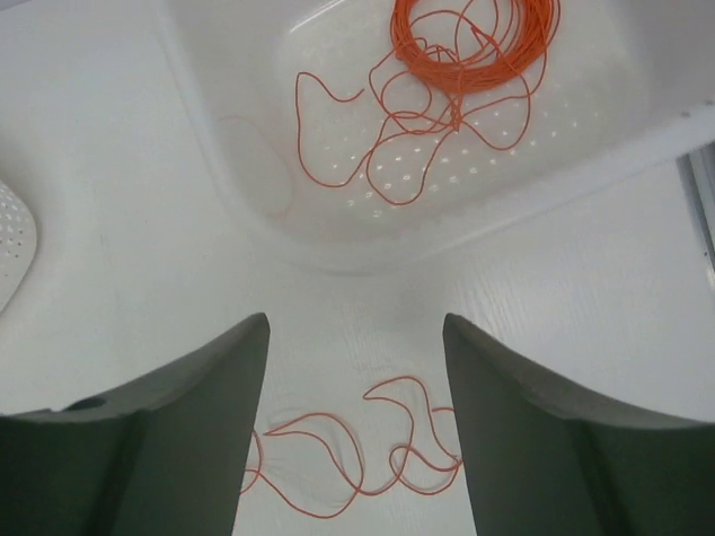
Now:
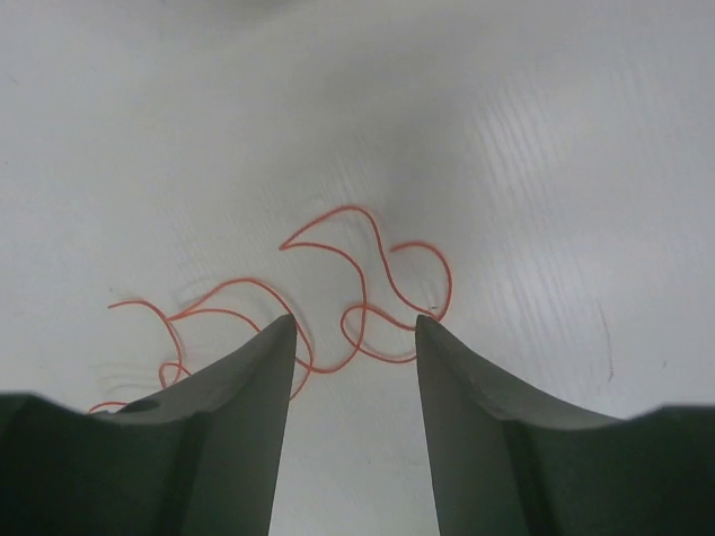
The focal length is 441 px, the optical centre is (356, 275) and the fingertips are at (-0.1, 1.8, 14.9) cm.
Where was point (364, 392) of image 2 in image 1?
[397, 515]
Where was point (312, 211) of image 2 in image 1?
[383, 375]
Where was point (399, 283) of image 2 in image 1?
[437, 433]
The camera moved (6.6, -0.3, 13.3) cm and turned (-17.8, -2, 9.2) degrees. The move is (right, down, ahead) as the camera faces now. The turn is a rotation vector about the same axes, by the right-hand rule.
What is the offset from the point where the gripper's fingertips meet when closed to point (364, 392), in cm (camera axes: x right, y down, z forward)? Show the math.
In image 1: (397, 515)
Lens distortion: small
With the camera's turn undone = (397, 515) rotated by (17.8, 2, -9.2) degrees = (431, 350)
Parallax in x = 431 - 364 = 67 px
Pixels from centre = 431 - 356 = 75 px
Depth = (focal length × move right - pixels from centre × move ahead) / parallax = (441 × 6.6 - 75 × 13.3) / 67 = (2910.6 - 997.5) / 67 = 1913.1 / 67 = 28.6 cm
Right of the camera = (x - centre x) × depth / focal length = (364 - 356) × 28.6 / 441 = 0.5 cm
Down from the camera = (y - centre y) × depth / focal length = (392 - 275) × 28.6 / 441 = 7.6 cm
Offset = (right, down, depth) - fingertips = (0.5, 7.6, 28.6) - (-0.1, 1.8, 14.9) = (0.6, 5.8, 13.7) cm
Between the fingers? no
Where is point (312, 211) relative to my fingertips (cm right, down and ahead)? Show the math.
In image 1: (383, 375)
Lens distortion: small
With the camera's turn undone = (383, 375) rotated by (17.8, 2, -9.2) degrees = (402, 230)
Parallax in x = 402 - 312 = 90 px
Pixels from centre = 402 - 356 = 46 px
Depth = (focal length × move right - pixels from centre × move ahead) / parallax = (441 × 6.6 - 46 × 13.3) / 90 = (2910.6 - 611.8) / 90 = 2298.8 / 90 = 25.5 cm
Right of the camera = (x - centre x) × depth / focal length = (312 - 356) × 25.5 / 441 = -2.5 cm
Down from the camera = (y - centre y) × depth / focal length = (211 - 275) × 25.5 / 441 = -3.7 cm
Offset = (right, down, depth) - fingertips = (-2.5, -3.7, 25.5) - (-0.1, 1.8, 14.9) = (-2.4, -5.5, 10.6) cm
Between the fingers? no
